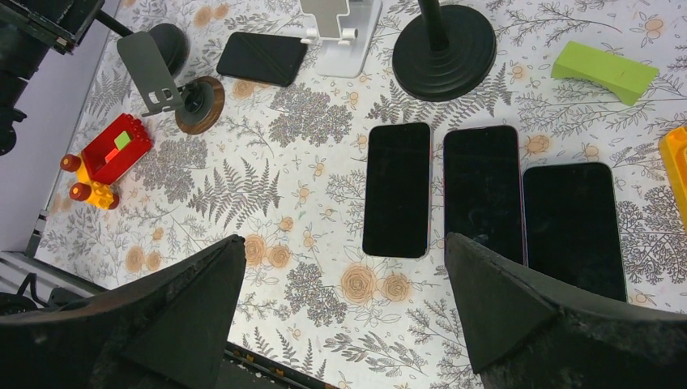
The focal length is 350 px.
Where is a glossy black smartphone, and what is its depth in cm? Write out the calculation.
Location: (399, 153)
Opposite edges: (394, 256), (401, 125)
Size in pixels = sqrt((401 - 394)**2 + (256 - 125)**2) = 131 px
Actual size ~ 14.2 cm
Distance from the camera = focal length * actual size / size in pixels = 350 * 14.2 / 131 = 37.9 cm
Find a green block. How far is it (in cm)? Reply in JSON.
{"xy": [619, 73], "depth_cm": 30.0}
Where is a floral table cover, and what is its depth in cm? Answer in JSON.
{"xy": [347, 314], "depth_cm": 37.5}
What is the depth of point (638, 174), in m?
0.300
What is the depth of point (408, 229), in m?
0.361
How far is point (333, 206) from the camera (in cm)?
40.8
